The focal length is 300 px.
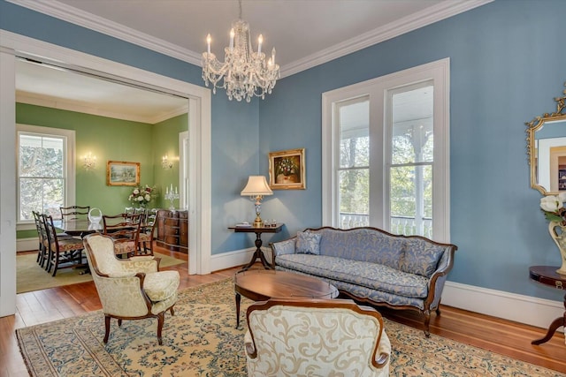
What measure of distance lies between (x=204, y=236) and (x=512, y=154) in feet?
13.7

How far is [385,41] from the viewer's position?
395 cm

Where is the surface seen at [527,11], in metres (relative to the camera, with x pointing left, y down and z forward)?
(-2.41, -1.74, 2.96)

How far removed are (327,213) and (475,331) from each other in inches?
90.9

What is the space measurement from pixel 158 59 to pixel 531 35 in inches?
174

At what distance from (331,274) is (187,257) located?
12.4 feet

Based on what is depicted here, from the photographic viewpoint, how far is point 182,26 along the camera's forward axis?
3.78m

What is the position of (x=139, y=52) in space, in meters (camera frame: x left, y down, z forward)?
(1.95, -1.85, 4.06)

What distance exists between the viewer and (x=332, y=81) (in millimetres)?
4543

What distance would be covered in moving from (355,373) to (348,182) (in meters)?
3.33

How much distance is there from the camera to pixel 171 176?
7.67 m

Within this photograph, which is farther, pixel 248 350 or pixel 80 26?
pixel 80 26

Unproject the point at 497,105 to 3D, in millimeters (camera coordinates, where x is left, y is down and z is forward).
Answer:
(-2229, -864, 3113)

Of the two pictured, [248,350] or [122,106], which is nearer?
[248,350]

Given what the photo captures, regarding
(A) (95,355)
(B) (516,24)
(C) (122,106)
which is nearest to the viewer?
(A) (95,355)

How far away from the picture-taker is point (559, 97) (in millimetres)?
2785

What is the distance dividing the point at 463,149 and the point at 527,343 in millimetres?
1919

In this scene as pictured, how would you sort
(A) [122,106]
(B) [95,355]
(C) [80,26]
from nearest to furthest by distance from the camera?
(B) [95,355] < (C) [80,26] < (A) [122,106]

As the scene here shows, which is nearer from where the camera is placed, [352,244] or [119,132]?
[352,244]

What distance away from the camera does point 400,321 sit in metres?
3.03

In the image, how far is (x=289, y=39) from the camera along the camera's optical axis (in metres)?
4.17

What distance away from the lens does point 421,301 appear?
275cm

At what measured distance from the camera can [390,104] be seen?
3953 millimetres
